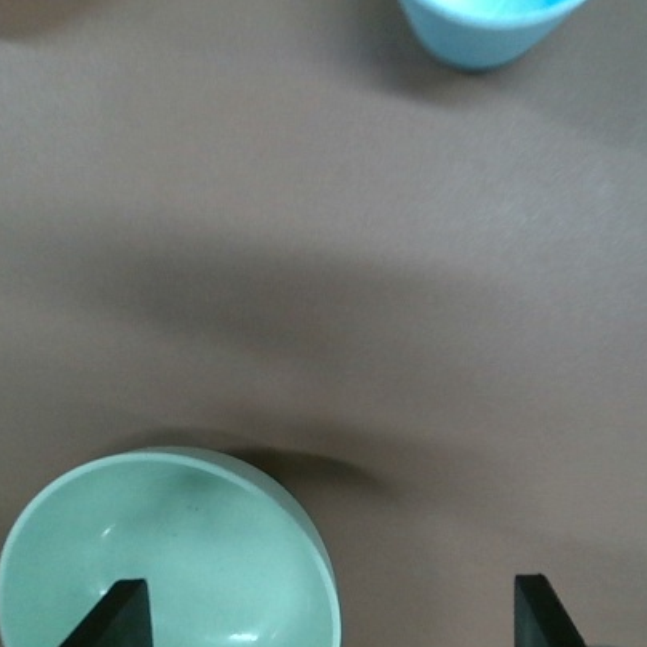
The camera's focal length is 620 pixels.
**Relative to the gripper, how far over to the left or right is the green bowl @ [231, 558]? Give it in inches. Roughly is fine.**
2 inches left

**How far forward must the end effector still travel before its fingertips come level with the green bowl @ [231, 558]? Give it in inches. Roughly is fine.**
4 inches

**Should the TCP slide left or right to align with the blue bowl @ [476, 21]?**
right

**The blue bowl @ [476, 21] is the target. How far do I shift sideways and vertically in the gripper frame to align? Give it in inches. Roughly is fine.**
1 inch right; 6 inches up

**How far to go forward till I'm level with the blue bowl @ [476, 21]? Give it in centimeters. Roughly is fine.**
2 centimeters

